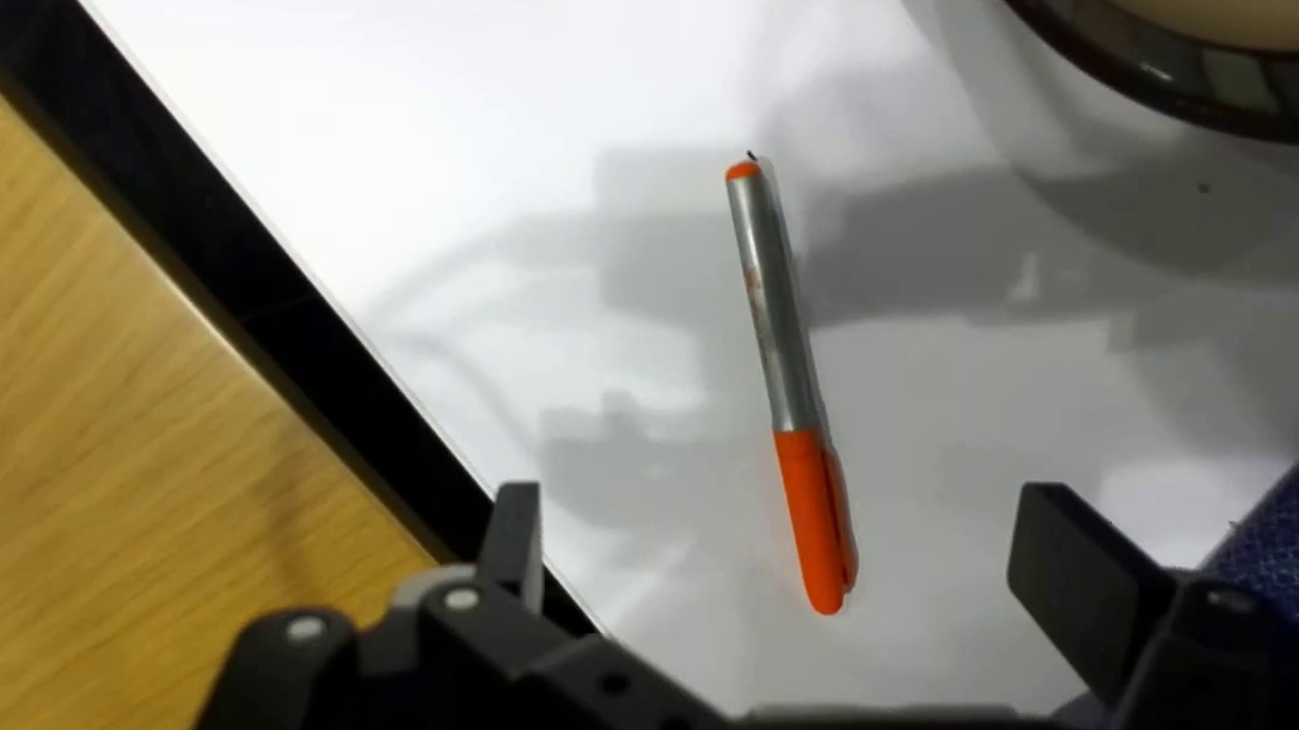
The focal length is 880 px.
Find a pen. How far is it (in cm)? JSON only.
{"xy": [773, 306], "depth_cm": 24.4}
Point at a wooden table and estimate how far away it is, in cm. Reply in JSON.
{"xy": [77, 460], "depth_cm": 27.5}
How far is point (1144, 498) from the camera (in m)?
0.261
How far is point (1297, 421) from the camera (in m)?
0.247
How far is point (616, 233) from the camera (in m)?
0.245
